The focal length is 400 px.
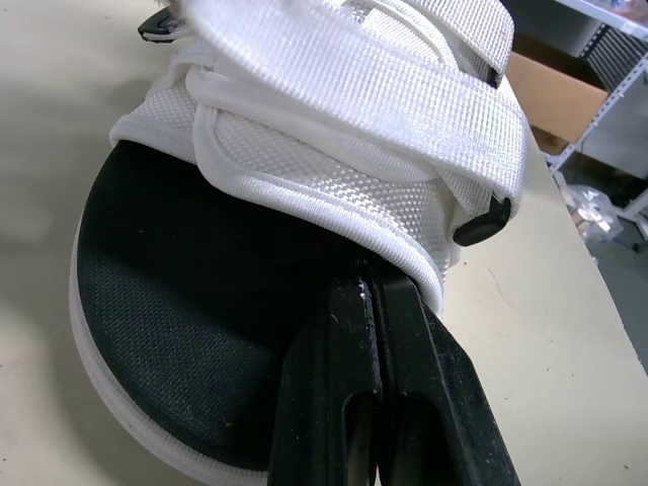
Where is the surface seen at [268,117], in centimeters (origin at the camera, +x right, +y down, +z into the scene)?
(-1.1, -2.5, 7.7)

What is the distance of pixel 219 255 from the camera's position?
0.092m

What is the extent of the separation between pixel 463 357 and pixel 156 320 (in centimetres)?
6.1

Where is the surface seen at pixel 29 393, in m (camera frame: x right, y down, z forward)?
(-0.070, 0.034, 0.092)

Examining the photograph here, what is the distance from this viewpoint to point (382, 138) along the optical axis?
3.03 inches

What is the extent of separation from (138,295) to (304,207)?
4.2 cm

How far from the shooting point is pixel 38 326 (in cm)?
10.1

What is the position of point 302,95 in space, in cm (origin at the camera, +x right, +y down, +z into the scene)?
(-0.5, -2.8, 7.4)

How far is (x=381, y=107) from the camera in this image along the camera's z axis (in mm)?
78

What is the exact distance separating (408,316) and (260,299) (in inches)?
1.41

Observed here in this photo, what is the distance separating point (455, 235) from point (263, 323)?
5.0cm

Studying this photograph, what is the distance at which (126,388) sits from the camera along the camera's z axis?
7.7 cm

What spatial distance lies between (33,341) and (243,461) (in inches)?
2.57

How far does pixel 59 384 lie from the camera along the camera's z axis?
0.312 feet

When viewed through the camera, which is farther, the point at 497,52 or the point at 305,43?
the point at 497,52

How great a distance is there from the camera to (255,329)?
3.40 inches

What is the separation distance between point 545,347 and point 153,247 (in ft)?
0.493

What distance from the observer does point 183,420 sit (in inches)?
2.96

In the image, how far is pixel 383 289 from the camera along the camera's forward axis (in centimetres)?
7.4
